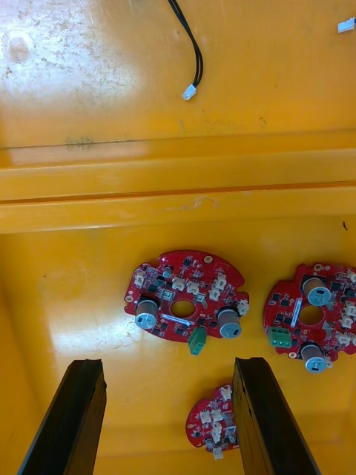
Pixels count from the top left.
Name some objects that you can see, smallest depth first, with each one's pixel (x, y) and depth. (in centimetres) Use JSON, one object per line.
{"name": "yellow plastic bin", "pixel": [106, 169], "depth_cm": 13.5}
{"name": "black cable", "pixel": [199, 61], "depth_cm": 17.7}
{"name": "red circuit board", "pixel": [190, 275], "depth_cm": 21.4}
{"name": "red circuit board", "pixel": [336, 332], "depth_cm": 23.8}
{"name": "red circuit board", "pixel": [210, 423], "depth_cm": 26.4}

